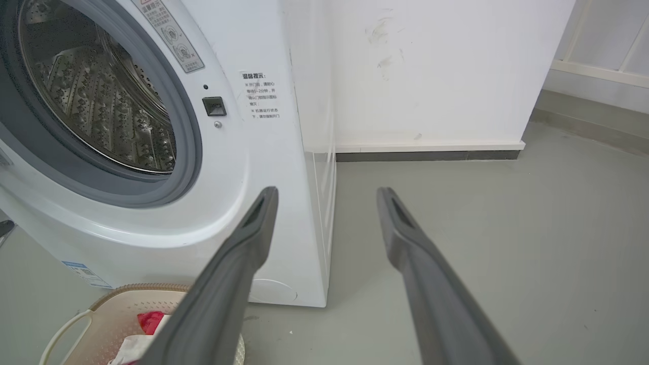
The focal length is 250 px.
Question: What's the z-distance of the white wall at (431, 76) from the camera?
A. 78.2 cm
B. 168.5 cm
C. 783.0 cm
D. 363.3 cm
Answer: A

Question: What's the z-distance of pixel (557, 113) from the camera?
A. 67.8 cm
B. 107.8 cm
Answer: B

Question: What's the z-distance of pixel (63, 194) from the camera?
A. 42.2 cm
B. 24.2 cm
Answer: A

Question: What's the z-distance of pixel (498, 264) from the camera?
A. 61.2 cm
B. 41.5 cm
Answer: A

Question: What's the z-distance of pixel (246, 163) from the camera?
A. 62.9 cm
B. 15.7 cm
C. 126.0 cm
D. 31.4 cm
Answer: D

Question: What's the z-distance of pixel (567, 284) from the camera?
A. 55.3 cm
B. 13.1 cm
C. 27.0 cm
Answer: A

